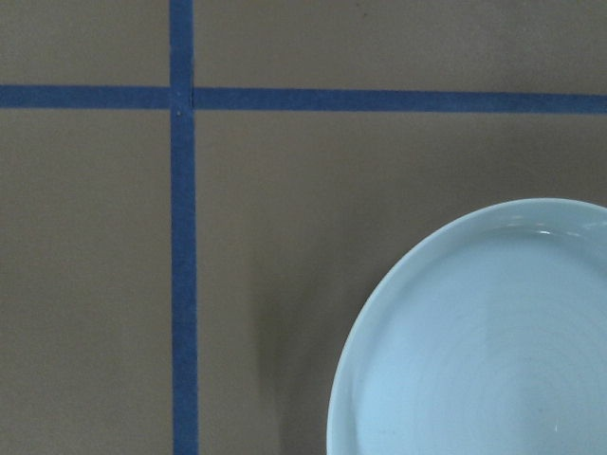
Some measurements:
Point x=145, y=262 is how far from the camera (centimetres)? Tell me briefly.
Close to 20.0 cm.
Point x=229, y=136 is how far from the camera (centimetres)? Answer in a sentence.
I'd estimate 20.8 cm.
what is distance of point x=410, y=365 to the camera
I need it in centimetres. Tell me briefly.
Roughly 20.2 cm.
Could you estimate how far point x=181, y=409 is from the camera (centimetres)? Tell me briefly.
About 19.9 cm.
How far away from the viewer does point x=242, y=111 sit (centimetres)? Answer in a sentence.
It's 20.9 cm away.
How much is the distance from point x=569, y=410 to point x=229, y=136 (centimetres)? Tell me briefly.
Around 20.5 cm.
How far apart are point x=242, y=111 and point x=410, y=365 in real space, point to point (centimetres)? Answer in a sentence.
I get 14.0 cm.
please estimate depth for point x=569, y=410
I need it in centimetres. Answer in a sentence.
It's roughly 20.9 cm from the lens.
